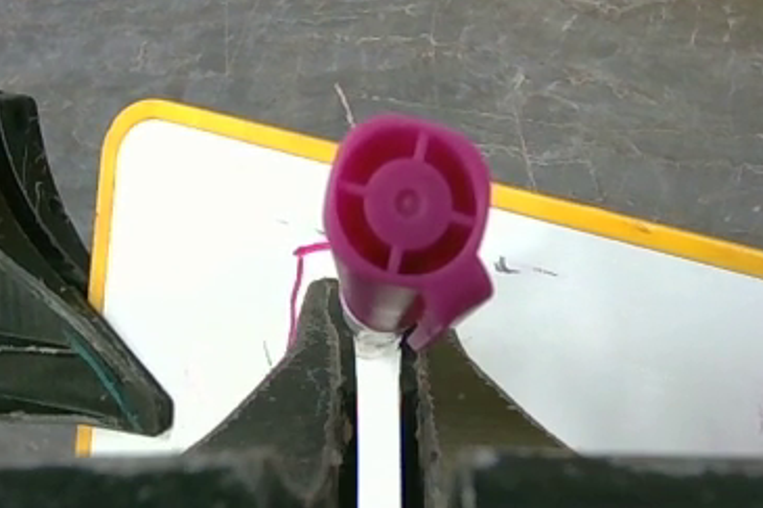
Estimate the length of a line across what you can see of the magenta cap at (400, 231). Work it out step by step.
Physical size ≈ 1.3 cm
Edges: (327, 233), (483, 230)
Size in pixels = sqrt((483 - 327)^2 + (233 - 230)^2) = 156 px
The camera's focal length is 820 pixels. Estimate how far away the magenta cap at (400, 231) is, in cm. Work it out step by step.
Depth = focal length * physical size / size in pixels = 820 * 1.3 / 156 = 6.8 cm
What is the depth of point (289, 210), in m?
0.229
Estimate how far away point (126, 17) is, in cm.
54.1
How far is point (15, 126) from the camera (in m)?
0.276
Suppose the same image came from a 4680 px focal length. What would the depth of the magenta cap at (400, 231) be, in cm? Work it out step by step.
Depth = focal length * physical size / size in pixels = 4680 * 1.3 / 156 = 39.0 cm
